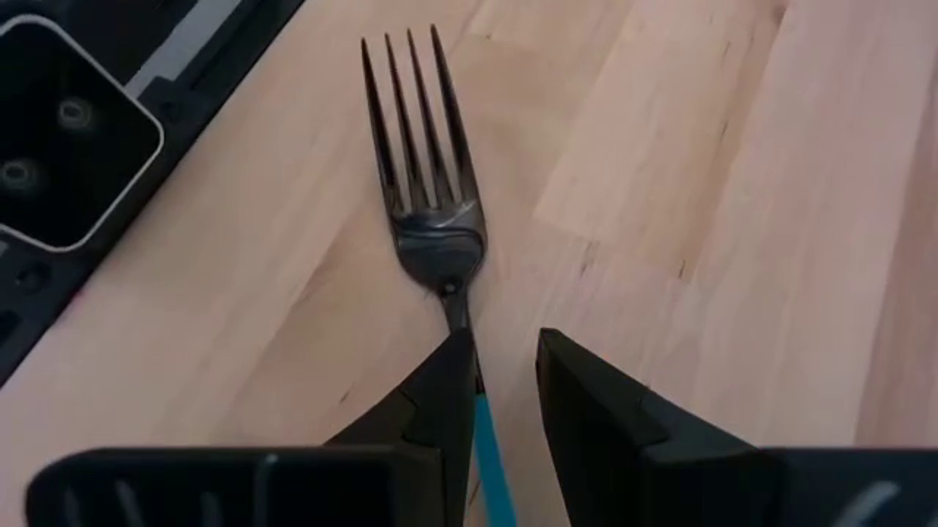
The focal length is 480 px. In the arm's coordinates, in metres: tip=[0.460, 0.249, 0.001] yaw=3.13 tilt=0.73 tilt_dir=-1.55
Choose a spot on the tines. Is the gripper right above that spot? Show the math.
Tines: at (437, 169)
Where the gripper would land: (510, 348)
Offset right in the image ~ -0.018 m
Offset up in the image ~ 0.045 m
Image right, in the arm's axes = (cos(yaw), sin(yaw)) = (cos(3.13), sin(3.13)) = (-1.000, 0.012)
Image up, in the arm's axes = (-sin(yaw), cos(yaw)) = (-0.012, -1.000)
Move = offset right * image right + offset up * image up = -0.018 * (-1.000, 0.012) + 0.045 * (-0.012, -1.000) = (0.017, -0.045) m
Target = tip + move = (0.460, 0.249) + (0.017, -0.045) = (0.477, 0.204) m
Length of the move = sqrt(0.017**2 + (-0.045)**2) = 0.048 m
Lined up (within 0.02 m)? 0.048 >= 0.02, so no
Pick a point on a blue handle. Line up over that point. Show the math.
Blue handle: at (482, 426)
Where the gripper would land: (510, 348)
Offset right in the image ~ -0.007 m
Offset up in the image ~ -0.018 m
Image right, in the arm's axes = (cos(yaw), sin(yaw)) = (cos(3.13), sin(3.13)) = (-1.000, 0.012)
Image up, in the arm's axes = (-sin(yaw), cos(yaw)) = (-0.012, -1.000)
Move = offset right * image right + offset up * image up = -0.007 * (-1.000, 0.012) + (-0.018) * (-0.012, -1.000) = (0.007, 0.018) m
Target = tip + move = (0.460, 0.249) + (0.007, 0.018) = (0.467, 0.267) m
Length of the move = sqrt(0.007**2 + 0.018**2) = 0.019 m
Lined up before the move (within 0.02 m)? 0.019 < 0.02, so yes
